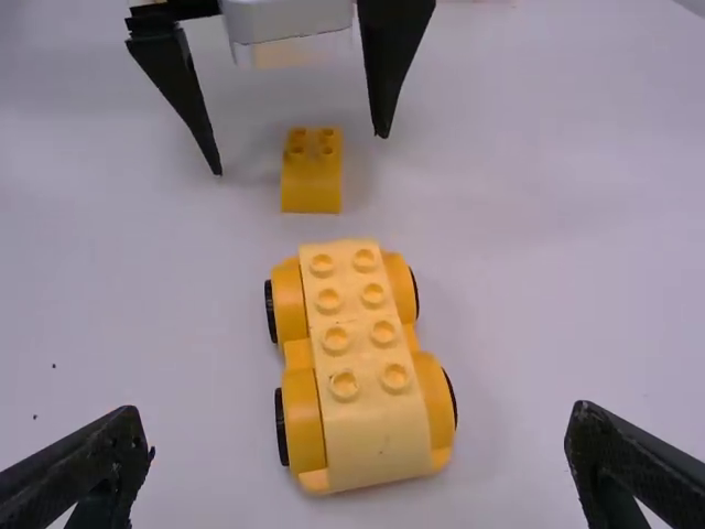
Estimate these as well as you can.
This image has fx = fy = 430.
how far is it the point at (176, 208) to the point at (658, 352)
Give it in cm.
24.4
Estimate how far from the lens the point at (266, 341) is. Give it in cm.
18.5
How far does the camera sit from the point at (597, 441) in cm?
8.3
distance from camera to the point at (594, 304) in cm?
20.5
the depth at the point at (176, 208) in cm?
23.1
